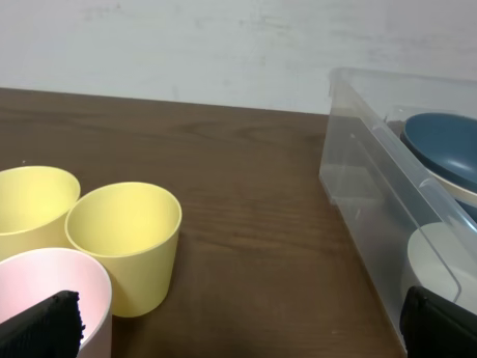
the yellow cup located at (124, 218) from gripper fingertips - 20.0 cm
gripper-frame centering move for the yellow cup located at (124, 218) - left 8.9 cm / down 7.1 cm
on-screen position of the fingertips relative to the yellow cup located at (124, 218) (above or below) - below
